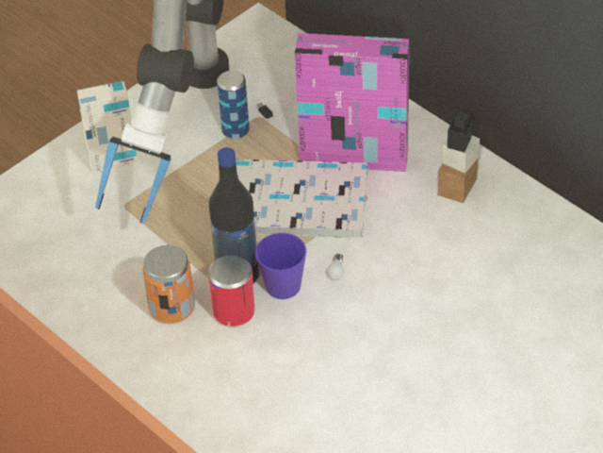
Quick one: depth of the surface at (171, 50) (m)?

3.13

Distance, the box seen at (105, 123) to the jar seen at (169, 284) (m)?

0.40

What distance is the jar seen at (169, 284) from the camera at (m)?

3.08

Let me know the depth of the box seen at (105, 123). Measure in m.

3.33

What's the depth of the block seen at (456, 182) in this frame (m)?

3.29

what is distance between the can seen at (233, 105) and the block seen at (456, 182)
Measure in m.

0.44

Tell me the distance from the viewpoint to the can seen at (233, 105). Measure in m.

3.39

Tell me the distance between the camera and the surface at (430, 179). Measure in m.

3.37

